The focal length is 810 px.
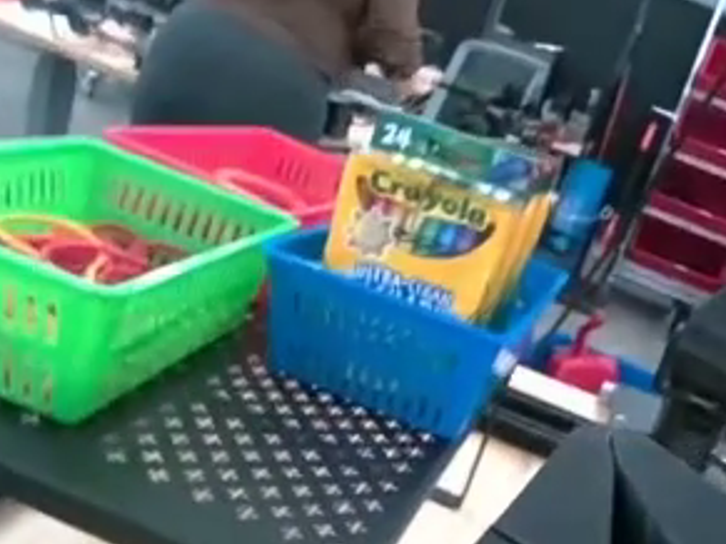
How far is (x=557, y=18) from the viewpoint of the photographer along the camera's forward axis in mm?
4128

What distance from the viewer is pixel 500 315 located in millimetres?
392

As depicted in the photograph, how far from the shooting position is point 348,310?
0.339 meters

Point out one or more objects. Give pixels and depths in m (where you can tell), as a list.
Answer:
- red basket (233, 150): 0.530 m
- green basket (8, 250)
- blue basket (397, 325): 0.331 m
- person (295, 1)

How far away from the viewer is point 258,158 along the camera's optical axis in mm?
543

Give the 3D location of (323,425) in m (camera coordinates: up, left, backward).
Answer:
(-0.062, 0.015, -0.332)

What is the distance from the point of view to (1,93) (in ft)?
11.832

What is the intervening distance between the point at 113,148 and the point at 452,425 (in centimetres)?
21.0

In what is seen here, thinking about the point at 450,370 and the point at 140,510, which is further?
the point at 450,370

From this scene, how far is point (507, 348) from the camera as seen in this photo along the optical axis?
32.5 cm

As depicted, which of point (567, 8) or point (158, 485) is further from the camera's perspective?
point (567, 8)

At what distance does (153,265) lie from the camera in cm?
41.0

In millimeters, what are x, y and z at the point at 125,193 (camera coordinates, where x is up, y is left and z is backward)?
(36, 108, -414)

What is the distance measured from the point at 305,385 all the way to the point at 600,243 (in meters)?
3.512

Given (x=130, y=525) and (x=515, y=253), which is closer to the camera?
(x=130, y=525)

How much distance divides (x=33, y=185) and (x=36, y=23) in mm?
2109

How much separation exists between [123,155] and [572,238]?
3.369 m

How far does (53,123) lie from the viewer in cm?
265.0
